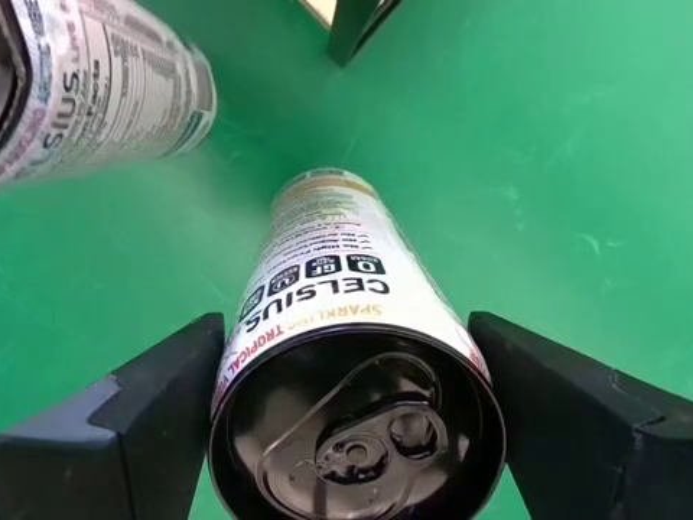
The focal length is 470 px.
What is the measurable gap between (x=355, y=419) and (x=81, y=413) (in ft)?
0.141

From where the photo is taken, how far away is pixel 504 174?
0.785 ft

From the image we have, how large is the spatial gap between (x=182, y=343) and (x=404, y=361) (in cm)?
4.0

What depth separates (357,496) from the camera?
8.6cm

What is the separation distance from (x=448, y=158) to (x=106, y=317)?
196 millimetres

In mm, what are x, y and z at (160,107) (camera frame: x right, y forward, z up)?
(-55, 137, 45)

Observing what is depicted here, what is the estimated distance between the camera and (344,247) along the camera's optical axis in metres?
0.104

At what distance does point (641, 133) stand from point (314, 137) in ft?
0.530

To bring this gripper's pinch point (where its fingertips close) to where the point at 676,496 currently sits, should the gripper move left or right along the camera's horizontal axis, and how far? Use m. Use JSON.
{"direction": "right", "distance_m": 0.035}

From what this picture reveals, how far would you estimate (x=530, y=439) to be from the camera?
85 millimetres

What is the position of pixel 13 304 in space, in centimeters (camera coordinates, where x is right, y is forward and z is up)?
(-17.7, 23.7, -2.3)

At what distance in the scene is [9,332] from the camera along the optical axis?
24.1cm

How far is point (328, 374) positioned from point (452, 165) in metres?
0.178

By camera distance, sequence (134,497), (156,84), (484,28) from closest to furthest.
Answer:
(134,497) < (156,84) < (484,28)

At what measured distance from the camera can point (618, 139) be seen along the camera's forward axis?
239mm

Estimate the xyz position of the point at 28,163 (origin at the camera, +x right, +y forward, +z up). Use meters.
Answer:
(-0.061, 0.086, 0.018)

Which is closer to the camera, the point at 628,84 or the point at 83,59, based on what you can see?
the point at 83,59

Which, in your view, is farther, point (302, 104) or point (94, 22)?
point (302, 104)

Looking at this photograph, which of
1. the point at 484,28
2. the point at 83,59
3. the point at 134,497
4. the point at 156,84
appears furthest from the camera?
the point at 484,28

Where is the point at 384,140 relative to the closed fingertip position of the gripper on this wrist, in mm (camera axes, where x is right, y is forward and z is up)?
(15, 121, 77)

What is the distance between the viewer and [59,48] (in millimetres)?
81

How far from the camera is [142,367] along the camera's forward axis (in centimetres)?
7.4

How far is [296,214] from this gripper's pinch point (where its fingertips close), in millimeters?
52

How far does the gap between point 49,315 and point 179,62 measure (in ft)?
0.545

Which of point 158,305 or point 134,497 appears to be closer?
point 134,497

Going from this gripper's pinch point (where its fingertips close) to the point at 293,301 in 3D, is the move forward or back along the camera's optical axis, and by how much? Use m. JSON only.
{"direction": "back", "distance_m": 0.023}

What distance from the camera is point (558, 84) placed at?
23.1 centimetres
